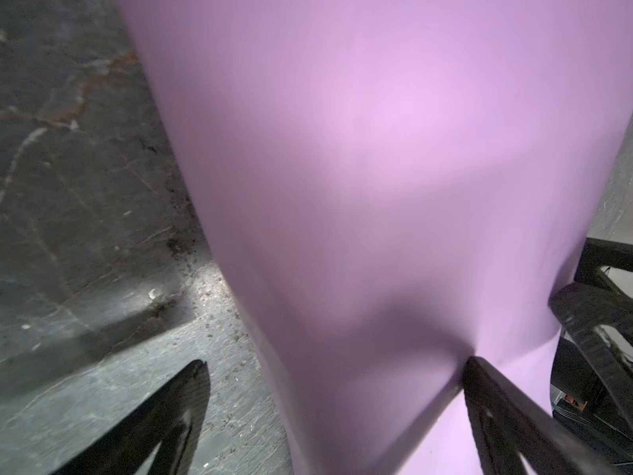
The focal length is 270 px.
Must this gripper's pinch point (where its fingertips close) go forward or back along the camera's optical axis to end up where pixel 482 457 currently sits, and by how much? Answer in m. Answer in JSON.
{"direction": "back", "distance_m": 0.017}

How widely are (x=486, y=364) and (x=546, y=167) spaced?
0.06 m

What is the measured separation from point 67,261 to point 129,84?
5.6 centimetres

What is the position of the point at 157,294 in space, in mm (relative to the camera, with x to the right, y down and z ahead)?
(-60, 20, 107)

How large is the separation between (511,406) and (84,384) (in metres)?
0.14

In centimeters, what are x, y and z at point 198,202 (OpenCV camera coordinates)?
(-4.2, -1.2, 9.8)

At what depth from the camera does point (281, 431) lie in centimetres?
16.4

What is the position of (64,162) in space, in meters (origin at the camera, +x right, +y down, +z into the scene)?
(-0.073, -0.021, 0.083)

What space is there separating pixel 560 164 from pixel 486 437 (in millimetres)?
75

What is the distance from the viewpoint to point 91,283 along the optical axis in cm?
9.6

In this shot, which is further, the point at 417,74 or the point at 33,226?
the point at 33,226

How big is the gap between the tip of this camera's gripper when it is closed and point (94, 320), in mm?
86

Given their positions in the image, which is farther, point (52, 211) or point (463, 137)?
point (52, 211)

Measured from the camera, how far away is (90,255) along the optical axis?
3.68 inches

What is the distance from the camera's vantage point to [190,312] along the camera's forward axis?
0.378 feet

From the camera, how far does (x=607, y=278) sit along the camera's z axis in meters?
0.10

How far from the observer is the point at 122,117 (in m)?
0.09

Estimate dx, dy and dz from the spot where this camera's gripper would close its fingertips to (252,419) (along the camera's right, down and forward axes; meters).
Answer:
(-0.040, 0.044, 0.054)

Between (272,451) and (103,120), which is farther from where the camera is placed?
(272,451)

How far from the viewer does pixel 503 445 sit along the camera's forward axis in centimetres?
7.2

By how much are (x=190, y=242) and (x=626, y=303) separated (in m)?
0.15

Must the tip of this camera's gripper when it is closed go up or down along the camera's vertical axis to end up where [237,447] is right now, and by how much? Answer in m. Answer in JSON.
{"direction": "down", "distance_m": 0.058}

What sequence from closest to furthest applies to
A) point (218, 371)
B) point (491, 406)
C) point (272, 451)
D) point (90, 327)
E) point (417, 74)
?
point (417, 74), point (491, 406), point (90, 327), point (218, 371), point (272, 451)

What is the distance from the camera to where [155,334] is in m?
0.11

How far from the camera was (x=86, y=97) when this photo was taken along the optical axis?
0.264 feet

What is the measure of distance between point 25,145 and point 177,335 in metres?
0.07

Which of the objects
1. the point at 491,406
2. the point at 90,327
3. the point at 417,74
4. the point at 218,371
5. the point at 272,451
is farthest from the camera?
the point at 272,451
